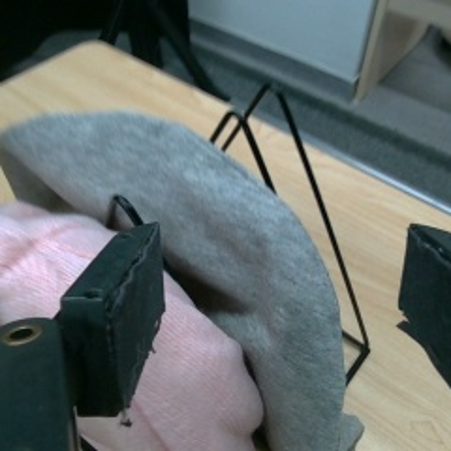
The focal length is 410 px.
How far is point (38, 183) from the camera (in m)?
0.181
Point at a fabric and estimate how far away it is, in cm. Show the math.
Position in the image: (77, 158)
Edge pixels: (64, 115), (343, 391)
Size in the image = √((343 - 64)² + (391 - 115)²) = 392 px
True size ≈ 15.6 cm
Depth = focal length × true size / size in the image = 410 × 15.6 / 392 = 16.3 cm
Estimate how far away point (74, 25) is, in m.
1.580
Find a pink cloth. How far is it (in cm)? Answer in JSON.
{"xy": [12, 250], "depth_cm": 10.9}
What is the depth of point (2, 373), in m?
0.056
